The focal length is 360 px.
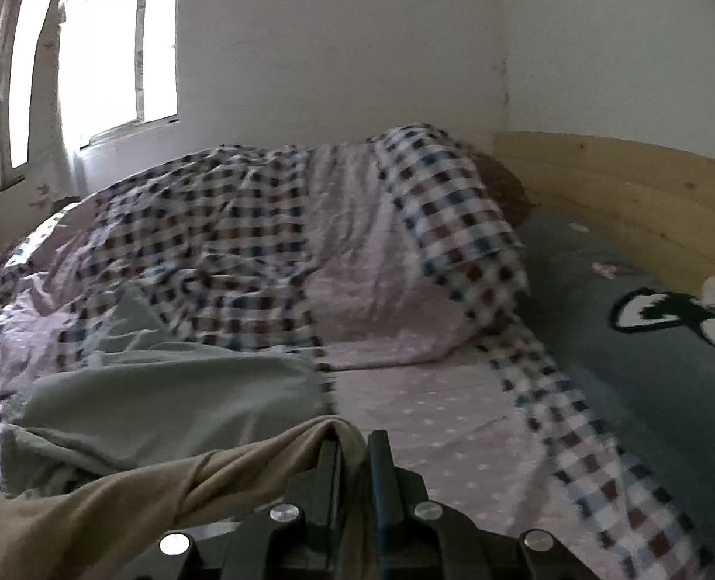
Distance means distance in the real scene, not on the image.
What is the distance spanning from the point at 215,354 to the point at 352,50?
3.627 ft

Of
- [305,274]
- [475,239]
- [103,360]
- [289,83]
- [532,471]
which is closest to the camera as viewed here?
[532,471]

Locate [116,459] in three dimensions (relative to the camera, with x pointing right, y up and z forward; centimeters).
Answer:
(-27.6, -17.9, 30.6)

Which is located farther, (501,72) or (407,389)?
(501,72)

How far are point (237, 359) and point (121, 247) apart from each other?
0.500m

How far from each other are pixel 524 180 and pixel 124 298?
3.753 ft

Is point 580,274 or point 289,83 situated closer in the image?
point 580,274

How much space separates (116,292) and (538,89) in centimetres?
131.6

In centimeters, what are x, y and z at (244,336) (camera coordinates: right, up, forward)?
(-19.4, -7.6, 59.5)

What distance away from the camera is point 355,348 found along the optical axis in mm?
580

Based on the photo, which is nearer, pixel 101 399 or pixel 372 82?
pixel 101 399

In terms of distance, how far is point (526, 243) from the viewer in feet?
2.449

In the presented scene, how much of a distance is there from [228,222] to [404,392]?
0.531 m

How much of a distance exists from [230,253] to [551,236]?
69.3cm

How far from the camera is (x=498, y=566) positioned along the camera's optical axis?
5.5 centimetres

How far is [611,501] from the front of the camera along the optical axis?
0.264m

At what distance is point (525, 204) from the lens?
33.49 inches

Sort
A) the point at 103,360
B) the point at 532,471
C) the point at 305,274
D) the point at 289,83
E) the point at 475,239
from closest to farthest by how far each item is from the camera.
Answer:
the point at 532,471
the point at 103,360
the point at 475,239
the point at 305,274
the point at 289,83

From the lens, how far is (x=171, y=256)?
714mm

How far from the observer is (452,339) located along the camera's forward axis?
564 millimetres

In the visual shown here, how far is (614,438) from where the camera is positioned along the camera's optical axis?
0.341 metres

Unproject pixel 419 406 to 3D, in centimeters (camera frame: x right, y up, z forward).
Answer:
(8.2, -15.0, 44.7)

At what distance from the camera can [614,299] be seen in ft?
1.581
